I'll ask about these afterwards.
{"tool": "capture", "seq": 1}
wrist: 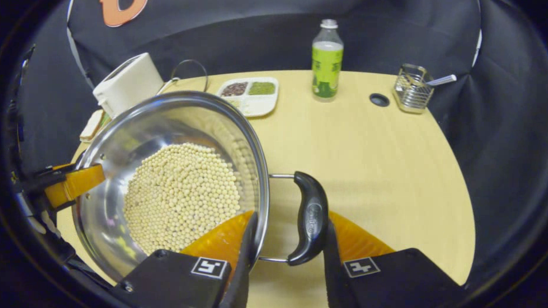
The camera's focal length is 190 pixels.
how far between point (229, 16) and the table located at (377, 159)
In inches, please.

24.6 inches

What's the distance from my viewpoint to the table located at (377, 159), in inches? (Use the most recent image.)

12.3 inches

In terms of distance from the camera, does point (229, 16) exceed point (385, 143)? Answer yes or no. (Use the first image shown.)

yes

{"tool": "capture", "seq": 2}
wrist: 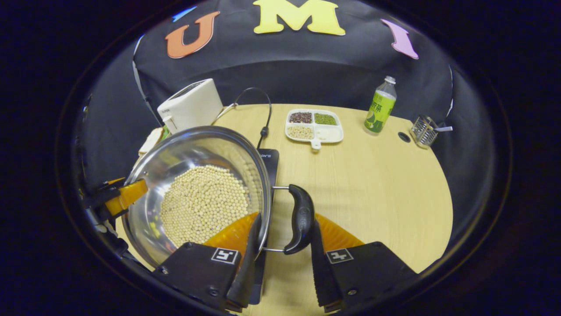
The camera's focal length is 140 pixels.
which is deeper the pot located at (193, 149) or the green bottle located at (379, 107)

the green bottle

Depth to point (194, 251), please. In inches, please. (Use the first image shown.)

3.4 inches

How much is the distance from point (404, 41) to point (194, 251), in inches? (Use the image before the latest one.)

31.1 inches

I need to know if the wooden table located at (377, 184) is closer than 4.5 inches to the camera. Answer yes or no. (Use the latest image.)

no

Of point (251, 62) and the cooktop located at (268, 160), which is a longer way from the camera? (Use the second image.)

point (251, 62)

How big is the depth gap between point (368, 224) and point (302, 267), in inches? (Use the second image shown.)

1.4 inches

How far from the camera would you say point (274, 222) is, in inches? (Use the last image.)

8.8 inches

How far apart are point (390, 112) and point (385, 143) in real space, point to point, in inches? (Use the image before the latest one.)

4.5 inches

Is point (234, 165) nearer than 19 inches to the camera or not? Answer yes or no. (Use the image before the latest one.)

yes

